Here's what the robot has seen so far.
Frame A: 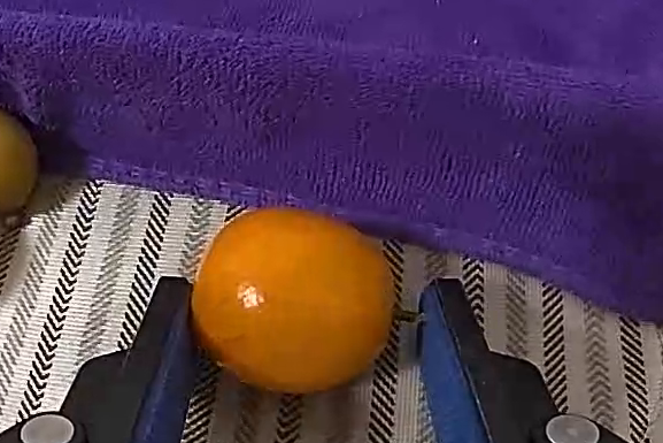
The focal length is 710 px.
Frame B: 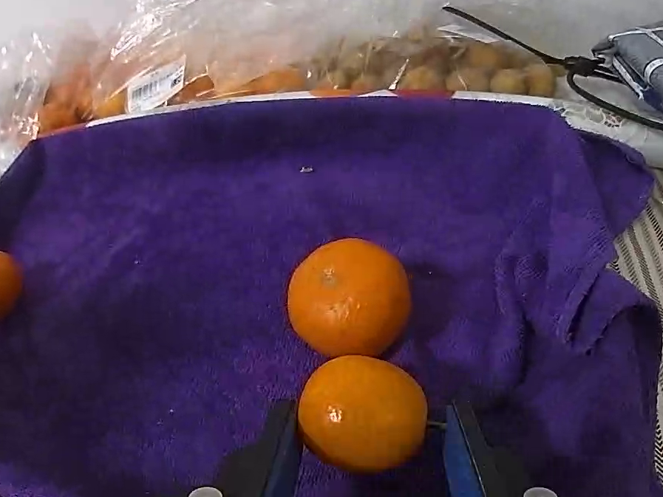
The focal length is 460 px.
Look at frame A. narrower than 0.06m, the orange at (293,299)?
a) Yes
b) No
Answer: a
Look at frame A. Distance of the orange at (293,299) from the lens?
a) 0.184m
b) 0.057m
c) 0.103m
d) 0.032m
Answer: c
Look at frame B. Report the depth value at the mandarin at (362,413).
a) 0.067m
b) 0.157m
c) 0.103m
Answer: c
